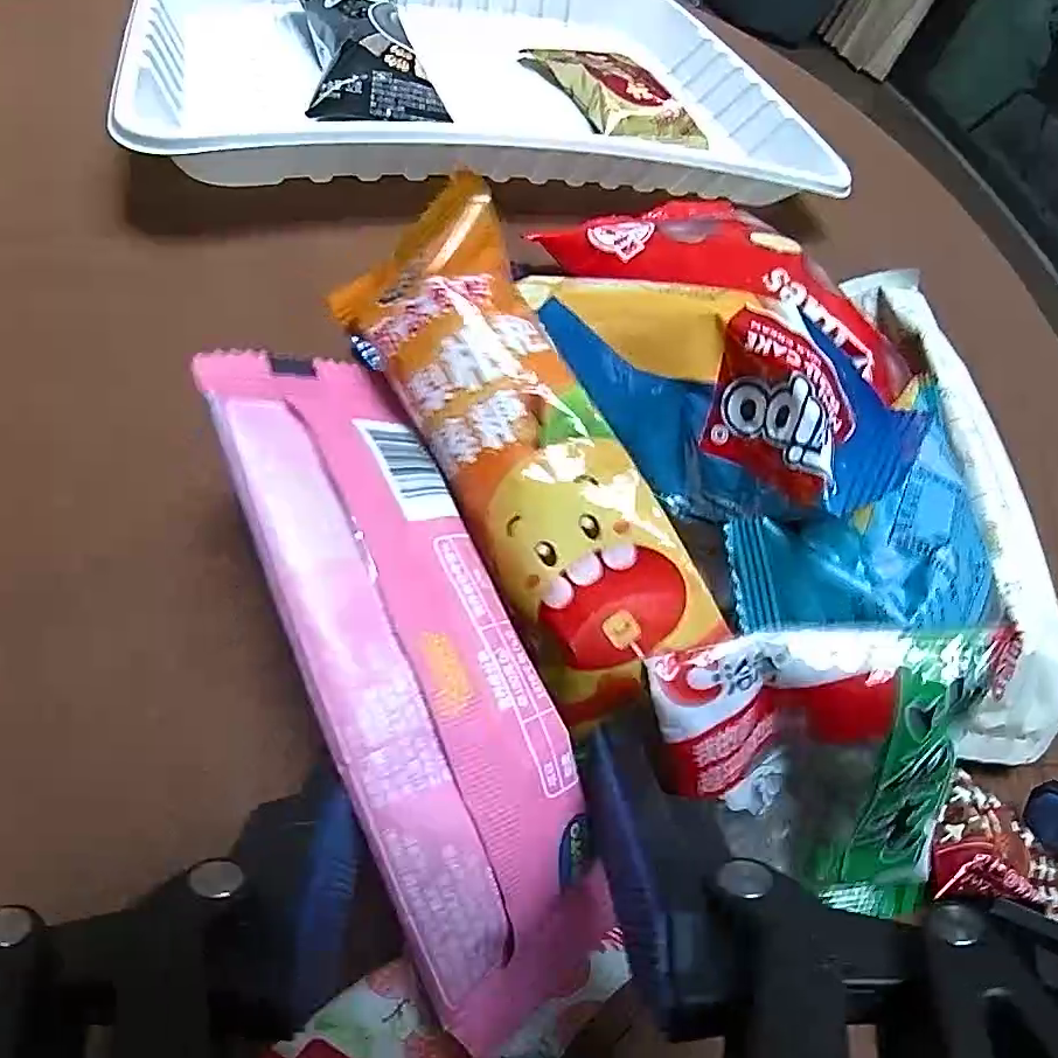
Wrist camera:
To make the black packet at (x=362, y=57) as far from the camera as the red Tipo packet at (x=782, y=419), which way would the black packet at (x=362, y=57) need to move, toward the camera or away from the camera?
toward the camera
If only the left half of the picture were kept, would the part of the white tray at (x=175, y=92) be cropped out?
no
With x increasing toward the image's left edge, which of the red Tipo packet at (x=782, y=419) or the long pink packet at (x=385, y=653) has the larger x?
the long pink packet
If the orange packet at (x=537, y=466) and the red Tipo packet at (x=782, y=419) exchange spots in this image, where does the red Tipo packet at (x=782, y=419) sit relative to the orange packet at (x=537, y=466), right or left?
left
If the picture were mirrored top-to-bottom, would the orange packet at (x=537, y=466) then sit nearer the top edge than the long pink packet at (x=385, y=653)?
no
